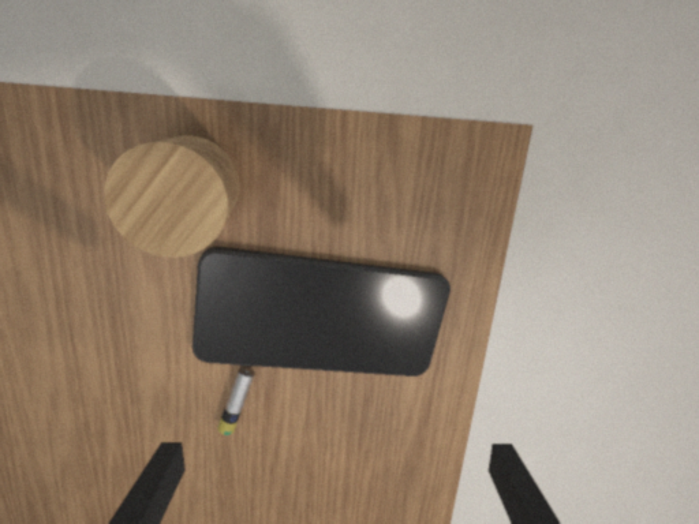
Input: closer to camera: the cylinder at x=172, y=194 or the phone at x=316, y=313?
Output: the cylinder
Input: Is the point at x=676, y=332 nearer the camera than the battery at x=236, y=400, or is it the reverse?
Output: the battery at x=236, y=400
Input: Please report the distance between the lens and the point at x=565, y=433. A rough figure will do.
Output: 12 in
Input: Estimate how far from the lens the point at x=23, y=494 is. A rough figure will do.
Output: 10 in
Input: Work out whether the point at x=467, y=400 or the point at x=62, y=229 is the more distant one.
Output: the point at x=467, y=400
